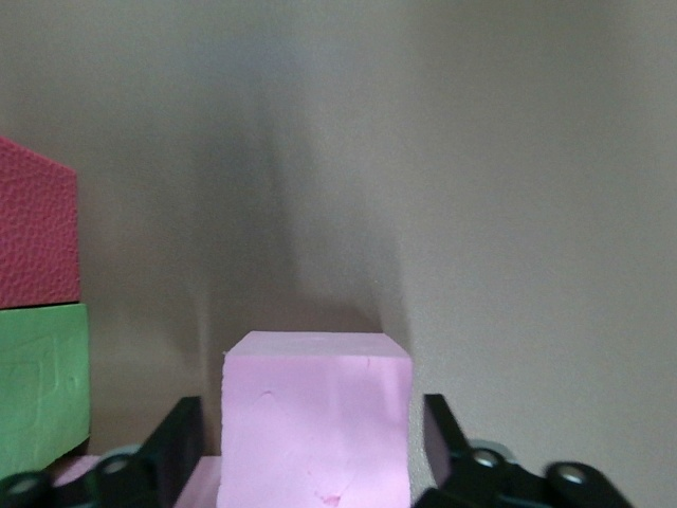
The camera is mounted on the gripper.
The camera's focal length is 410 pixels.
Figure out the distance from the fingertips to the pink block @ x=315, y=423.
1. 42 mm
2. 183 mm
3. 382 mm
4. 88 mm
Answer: 1
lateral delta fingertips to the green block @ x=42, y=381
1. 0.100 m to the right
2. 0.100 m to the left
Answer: 2
